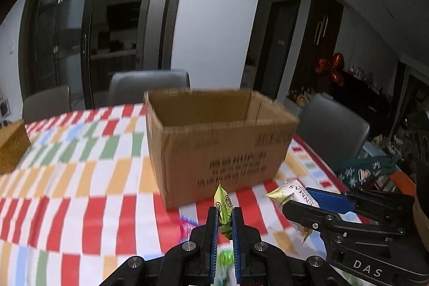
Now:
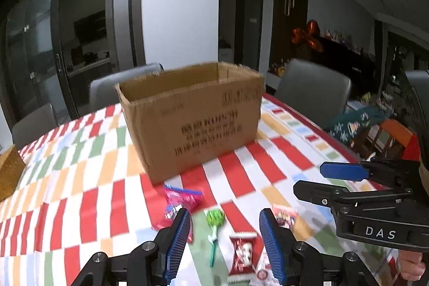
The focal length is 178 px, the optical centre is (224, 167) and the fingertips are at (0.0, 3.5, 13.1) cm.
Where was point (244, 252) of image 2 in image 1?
out of view
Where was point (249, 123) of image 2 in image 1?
[273, 165]
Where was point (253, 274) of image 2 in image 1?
out of view
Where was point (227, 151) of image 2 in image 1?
[245, 187]
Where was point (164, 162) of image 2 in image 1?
[183, 191]
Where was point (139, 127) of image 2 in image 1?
[168, 155]
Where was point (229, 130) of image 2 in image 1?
[253, 169]
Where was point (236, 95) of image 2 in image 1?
[269, 137]
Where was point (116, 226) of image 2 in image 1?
[122, 245]
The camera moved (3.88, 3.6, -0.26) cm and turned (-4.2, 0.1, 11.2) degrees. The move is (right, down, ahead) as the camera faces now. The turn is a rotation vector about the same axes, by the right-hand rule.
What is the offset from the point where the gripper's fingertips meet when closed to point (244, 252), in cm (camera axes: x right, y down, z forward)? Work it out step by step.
In image 1: out of view, so can't triangulate
Depth ≈ 19.0 cm
Right of the camera ≈ 2.3 cm
Down from the camera ≈ 9.9 cm
Offset = (right, down, depth) − fingertips = (2.3, 9.9, 19.0) − (0.0, 3.5, 13.1) = (2.3, 6.4, 5.9) cm
Between the fingers? no
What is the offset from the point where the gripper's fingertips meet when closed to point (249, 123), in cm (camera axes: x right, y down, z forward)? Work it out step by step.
In image 1: (273, 165)
Lens distortion: small
With the camera's turn undone = (273, 165) rotated by (4.2, -0.1, -11.2) degrees = (270, 142)
Shift in x = 270 − 249 = 21 px
Pixels from centre = 270 − 224 = 46 px
Depth = (focal length × move right − pixels from centre × move ahead) ÷ shift = (178 × 3.88 − 46 × (-0.26)) ÷ 21 = (690.64 − (-11.96)) ÷ 21 = 702.6 ÷ 21 = 33.5 cm
Right of the camera ≈ 4.9 cm
Down from the camera ≈ -8.5 cm
Offset = (right, down, depth) − fingertips = (4.9, -8.5, 33.5) − (0.0, 3.5, 13.1) = (4.9, -12.0, 20.4) cm
Between the fingers? no
